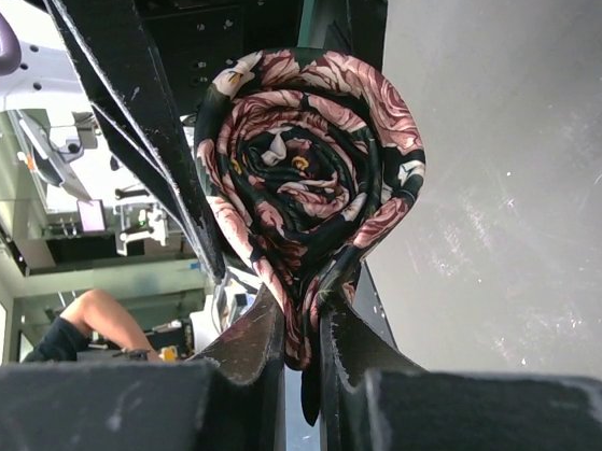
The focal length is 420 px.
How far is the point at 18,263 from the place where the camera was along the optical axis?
15.626 ft

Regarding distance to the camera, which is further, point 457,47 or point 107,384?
point 457,47

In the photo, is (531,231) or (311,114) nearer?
(311,114)

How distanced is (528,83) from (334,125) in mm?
152

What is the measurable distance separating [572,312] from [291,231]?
17.2 centimetres

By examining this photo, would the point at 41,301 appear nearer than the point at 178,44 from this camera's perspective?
No

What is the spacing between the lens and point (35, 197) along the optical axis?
4.651 metres

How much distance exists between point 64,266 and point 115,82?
5.537m

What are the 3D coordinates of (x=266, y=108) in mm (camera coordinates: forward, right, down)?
(132, -11, -37)

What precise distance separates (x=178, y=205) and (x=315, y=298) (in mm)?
57

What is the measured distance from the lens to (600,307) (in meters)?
0.197

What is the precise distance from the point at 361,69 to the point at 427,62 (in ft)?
0.670

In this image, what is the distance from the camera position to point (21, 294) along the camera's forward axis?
488.1cm

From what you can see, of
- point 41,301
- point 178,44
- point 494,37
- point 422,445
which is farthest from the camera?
point 41,301

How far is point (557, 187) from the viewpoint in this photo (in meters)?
0.213

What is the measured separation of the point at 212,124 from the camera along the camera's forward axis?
126mm

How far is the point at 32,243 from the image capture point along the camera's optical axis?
4.722 m

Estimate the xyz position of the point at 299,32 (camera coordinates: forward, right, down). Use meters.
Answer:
(0.169, 0.000, -0.078)

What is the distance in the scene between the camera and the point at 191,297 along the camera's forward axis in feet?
17.440

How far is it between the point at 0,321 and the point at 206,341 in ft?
15.702

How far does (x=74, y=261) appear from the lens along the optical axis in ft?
16.280

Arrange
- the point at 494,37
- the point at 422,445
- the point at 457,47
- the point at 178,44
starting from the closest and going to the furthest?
1. the point at 422,445
2. the point at 178,44
3. the point at 494,37
4. the point at 457,47

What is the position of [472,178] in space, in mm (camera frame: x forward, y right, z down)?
(270, 112, -31)
